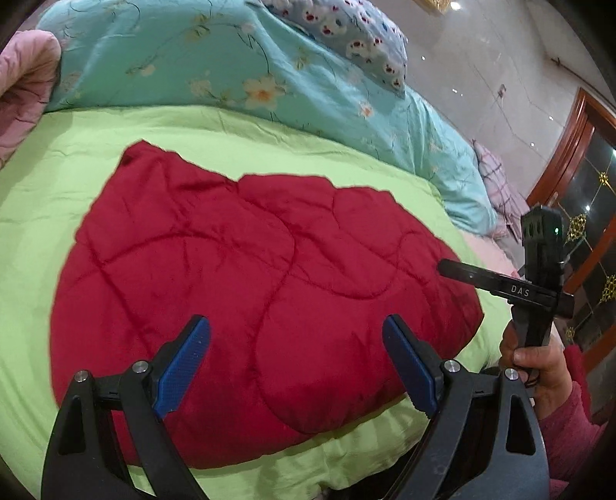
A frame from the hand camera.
> I want the one farther from the camera, the point at (201,337) or the point at (295,287).
point at (295,287)
> Check if the point at (141,165) is closer to camera than the point at (475,324). Return a boolean.
true
> Compare the point at (136,122) with the point at (380,392): which one is closer to the camera?
point at (380,392)
> From the camera, how far is the point at (322,309)? In centimetres, please. Leave out the unit.
17.2
> Any idea how far the point at (201,337) is from the point at (380,392)? In centimetres, please. Leave out the unit.
15.6
